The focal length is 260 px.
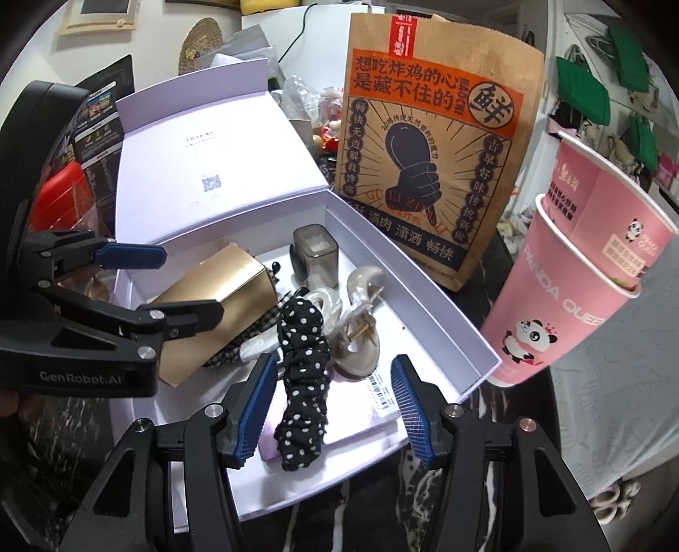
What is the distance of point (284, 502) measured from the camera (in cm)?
8.2

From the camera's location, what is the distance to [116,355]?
0.063 m

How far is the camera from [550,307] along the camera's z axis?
103mm

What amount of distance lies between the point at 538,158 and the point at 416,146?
5.837ft

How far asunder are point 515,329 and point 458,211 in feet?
0.342

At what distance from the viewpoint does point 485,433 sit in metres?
0.066

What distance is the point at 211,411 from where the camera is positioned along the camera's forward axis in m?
0.074

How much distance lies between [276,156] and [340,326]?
0.658 ft

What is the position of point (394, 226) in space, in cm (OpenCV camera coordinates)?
(5.6, -5.9, 23.5)

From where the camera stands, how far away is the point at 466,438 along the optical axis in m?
0.061

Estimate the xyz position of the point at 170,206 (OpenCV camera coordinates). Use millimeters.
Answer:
(-157, -80, 206)

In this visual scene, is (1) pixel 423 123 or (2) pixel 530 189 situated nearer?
(1) pixel 423 123

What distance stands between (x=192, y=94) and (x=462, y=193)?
0.358 m

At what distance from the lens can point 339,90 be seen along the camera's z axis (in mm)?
629

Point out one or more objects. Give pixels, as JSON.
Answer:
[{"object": "black cable", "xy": [304, 26]}, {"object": "woven round mat", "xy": [199, 40]}]

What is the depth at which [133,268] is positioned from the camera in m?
0.149

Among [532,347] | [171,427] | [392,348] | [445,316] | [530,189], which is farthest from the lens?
[530,189]

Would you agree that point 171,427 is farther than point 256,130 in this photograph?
No
